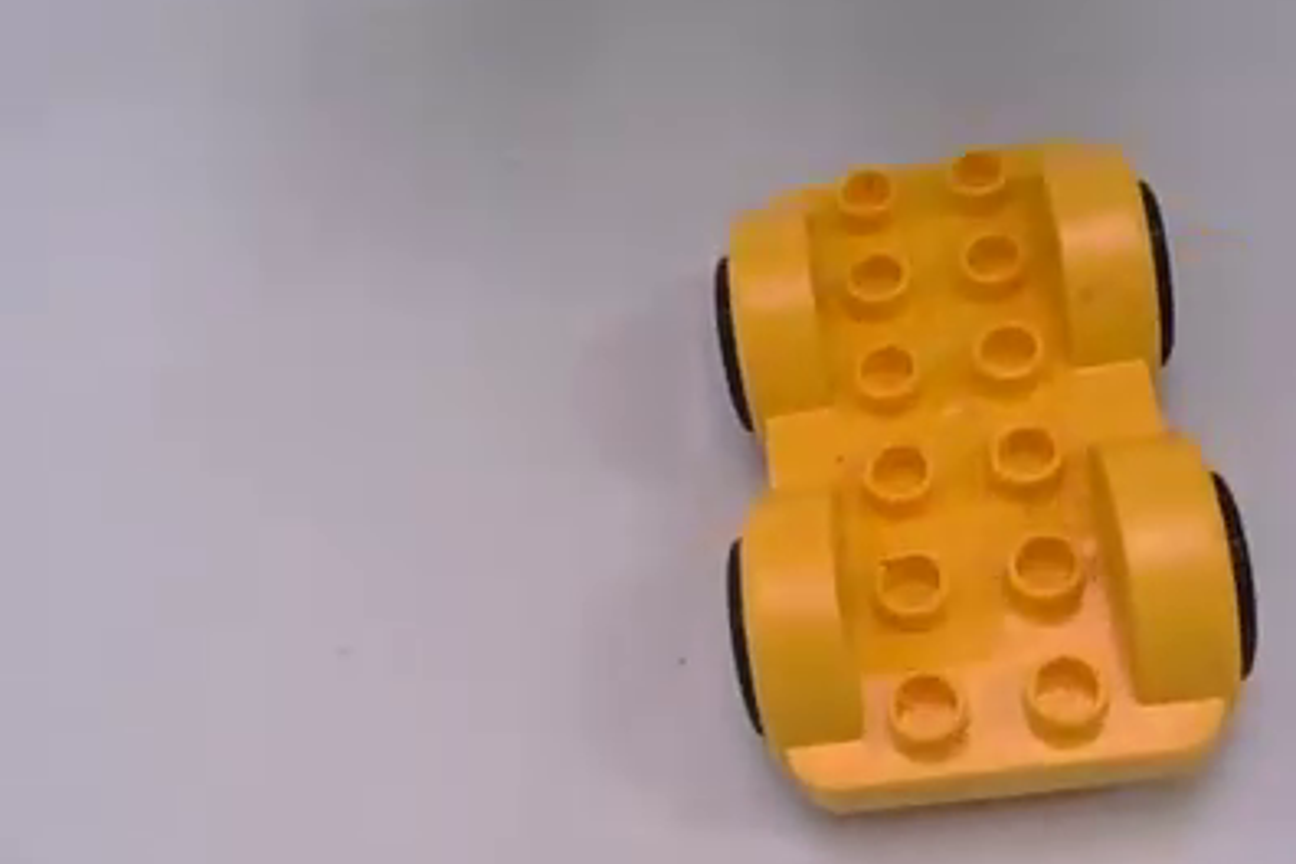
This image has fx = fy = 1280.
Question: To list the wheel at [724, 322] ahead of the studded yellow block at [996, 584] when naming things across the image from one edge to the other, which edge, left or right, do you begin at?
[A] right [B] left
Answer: [B]

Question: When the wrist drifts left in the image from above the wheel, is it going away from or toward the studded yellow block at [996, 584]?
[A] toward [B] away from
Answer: [B]

